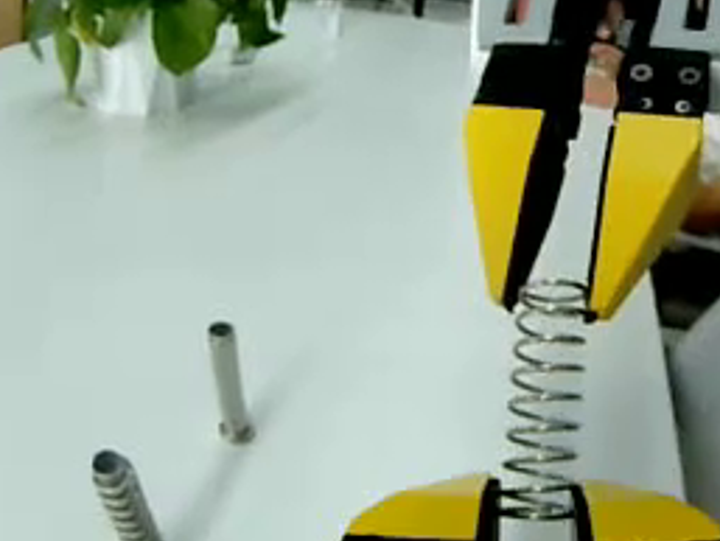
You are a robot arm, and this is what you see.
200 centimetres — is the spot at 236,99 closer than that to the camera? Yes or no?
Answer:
Yes
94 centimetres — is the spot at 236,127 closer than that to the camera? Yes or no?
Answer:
Yes
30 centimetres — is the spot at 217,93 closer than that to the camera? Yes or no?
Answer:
No
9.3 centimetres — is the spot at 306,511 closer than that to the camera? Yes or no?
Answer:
No
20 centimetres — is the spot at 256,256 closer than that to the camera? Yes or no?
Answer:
No
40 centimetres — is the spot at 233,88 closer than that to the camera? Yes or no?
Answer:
No
